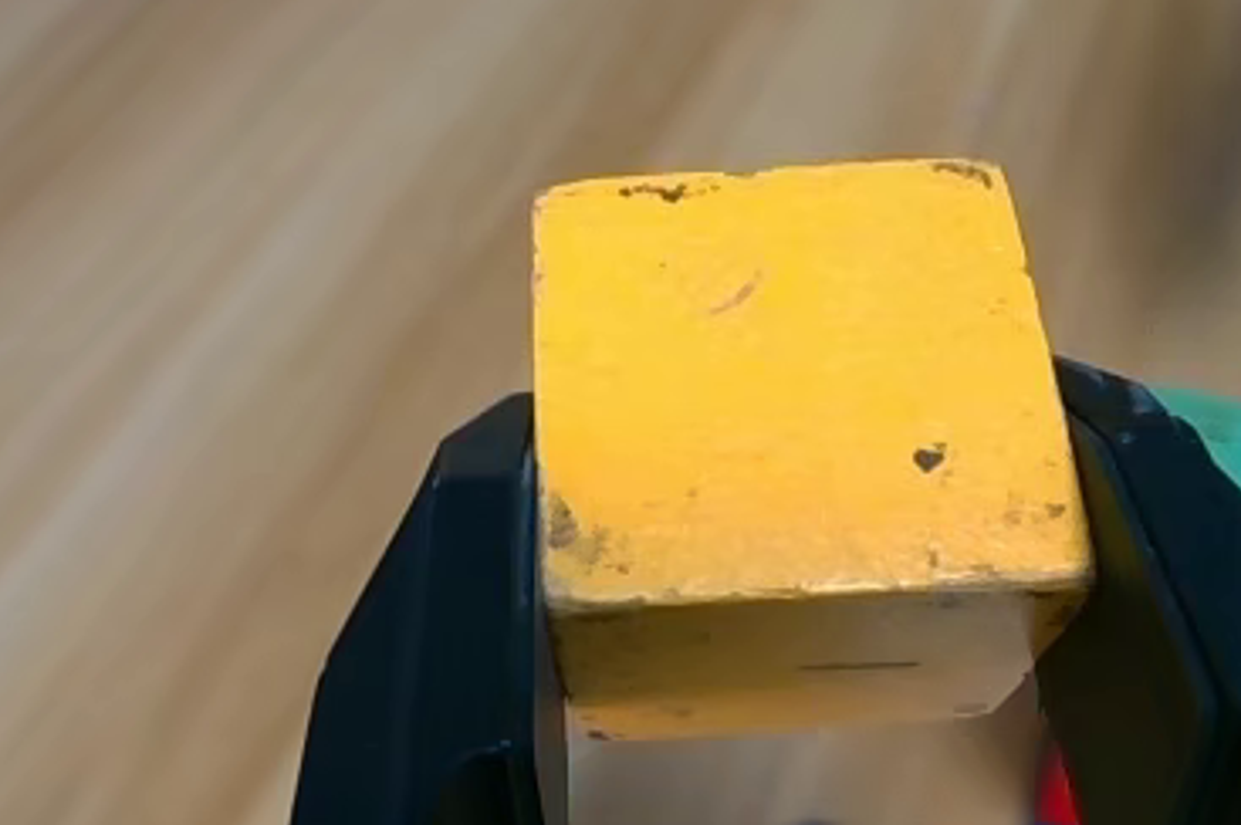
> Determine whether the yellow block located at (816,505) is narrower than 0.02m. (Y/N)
N
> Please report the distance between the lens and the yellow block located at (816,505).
10.2cm
